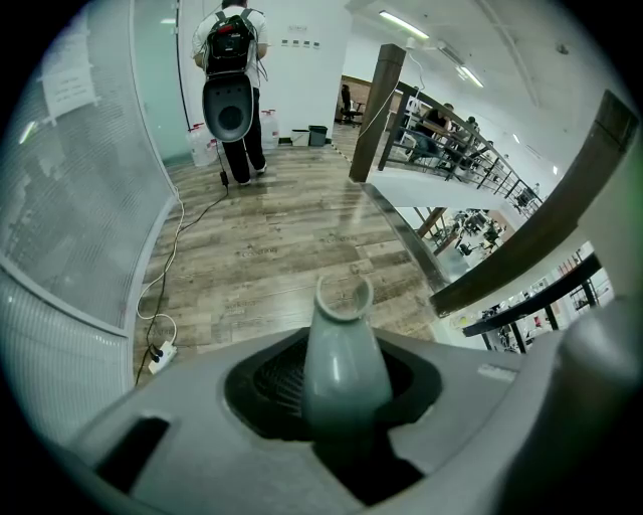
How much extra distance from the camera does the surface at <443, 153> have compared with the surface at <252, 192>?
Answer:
0.83m
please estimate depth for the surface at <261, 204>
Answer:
1.20m
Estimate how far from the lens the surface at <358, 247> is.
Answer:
1.06m
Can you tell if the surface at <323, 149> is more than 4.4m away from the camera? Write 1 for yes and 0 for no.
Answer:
0
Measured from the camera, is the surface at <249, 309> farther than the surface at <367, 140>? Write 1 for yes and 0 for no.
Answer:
0
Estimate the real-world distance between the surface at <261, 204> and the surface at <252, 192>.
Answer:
0.23m
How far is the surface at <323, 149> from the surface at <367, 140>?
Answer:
1.17m
